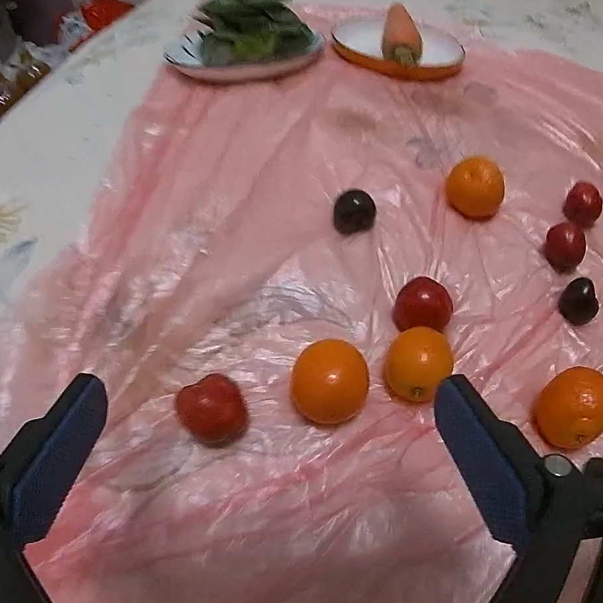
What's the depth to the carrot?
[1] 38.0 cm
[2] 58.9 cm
1
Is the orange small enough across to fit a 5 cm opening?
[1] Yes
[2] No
1
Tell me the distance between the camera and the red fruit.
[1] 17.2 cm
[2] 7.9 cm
1
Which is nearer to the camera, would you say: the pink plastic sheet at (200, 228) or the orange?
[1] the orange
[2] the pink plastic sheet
1
